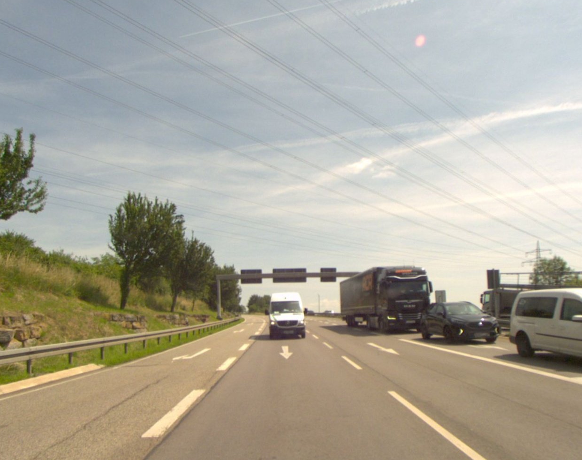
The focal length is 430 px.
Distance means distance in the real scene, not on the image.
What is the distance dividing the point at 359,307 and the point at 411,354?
17.2 meters

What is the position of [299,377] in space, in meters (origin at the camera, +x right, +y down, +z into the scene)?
(0.21, 3.57, 9.91)

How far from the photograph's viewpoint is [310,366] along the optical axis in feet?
37.8

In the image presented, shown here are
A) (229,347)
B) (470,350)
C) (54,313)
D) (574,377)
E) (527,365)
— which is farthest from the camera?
(229,347)

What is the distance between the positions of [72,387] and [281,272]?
50.4 meters

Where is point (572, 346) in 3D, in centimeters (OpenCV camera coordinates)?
(642, 266, 955)

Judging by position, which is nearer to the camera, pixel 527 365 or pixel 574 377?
pixel 574 377

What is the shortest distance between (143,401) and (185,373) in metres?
3.36

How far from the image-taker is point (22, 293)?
1678 cm

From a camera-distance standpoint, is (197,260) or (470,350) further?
(197,260)

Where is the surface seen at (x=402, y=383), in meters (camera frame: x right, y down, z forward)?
(2.36, 3.24, 8.67)

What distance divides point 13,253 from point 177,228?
863cm

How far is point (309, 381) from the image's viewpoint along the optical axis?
9.14 metres

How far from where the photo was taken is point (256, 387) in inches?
352

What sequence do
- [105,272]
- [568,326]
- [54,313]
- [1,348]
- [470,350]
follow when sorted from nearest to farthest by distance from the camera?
[568,326] → [1,348] → [470,350] → [54,313] → [105,272]

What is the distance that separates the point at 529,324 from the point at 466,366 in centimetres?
210

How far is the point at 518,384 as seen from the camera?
8231 mm

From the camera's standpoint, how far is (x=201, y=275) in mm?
36576

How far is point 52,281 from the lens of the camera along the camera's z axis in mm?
19277

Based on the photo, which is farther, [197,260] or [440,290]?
[440,290]

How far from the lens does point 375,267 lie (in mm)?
26347

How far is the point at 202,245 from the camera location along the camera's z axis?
36.3 metres

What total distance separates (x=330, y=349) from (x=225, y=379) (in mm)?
7492
